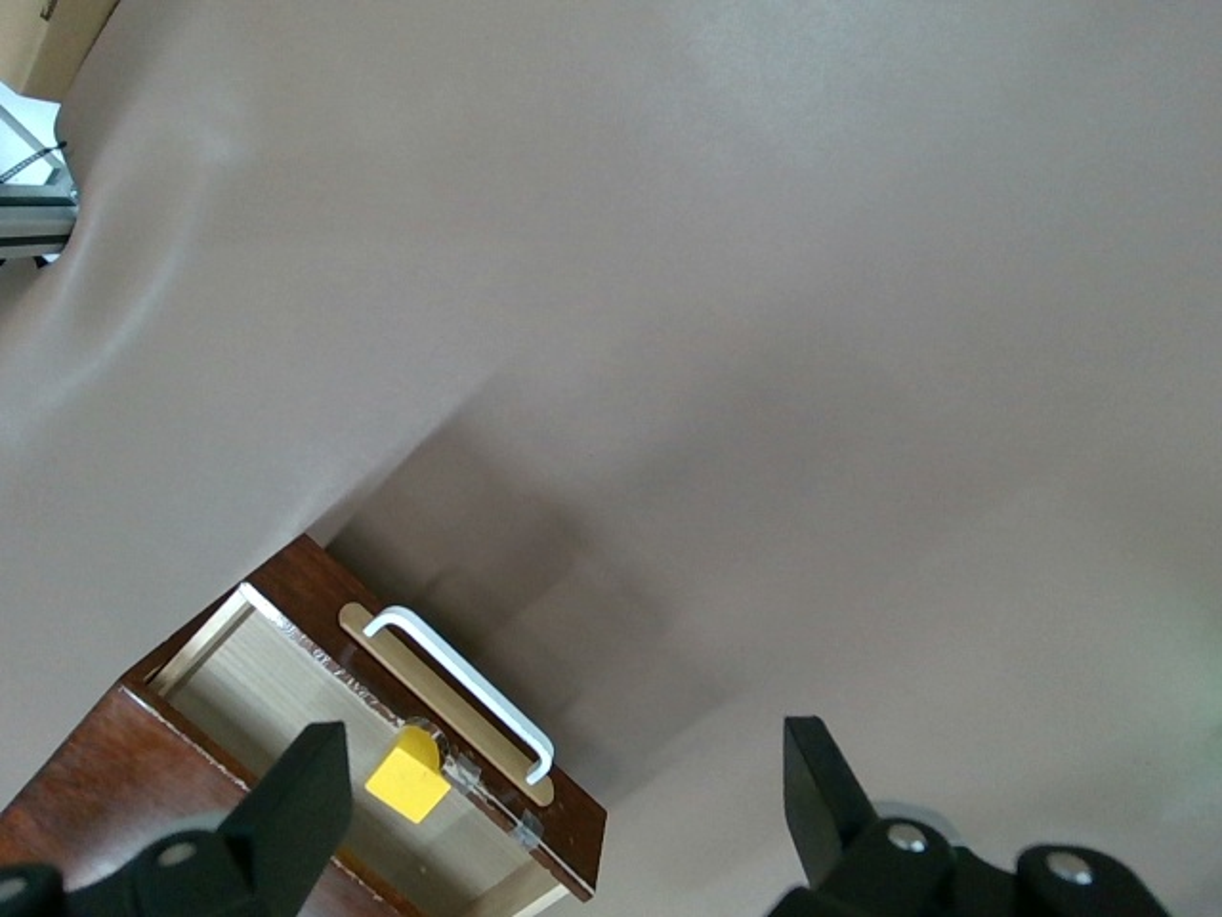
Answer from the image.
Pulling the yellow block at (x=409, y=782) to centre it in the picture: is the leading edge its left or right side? right
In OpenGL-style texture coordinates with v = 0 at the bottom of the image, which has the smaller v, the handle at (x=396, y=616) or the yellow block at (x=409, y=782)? the yellow block
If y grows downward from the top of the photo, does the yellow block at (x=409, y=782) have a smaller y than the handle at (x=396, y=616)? no
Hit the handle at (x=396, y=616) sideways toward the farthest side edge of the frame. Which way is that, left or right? right
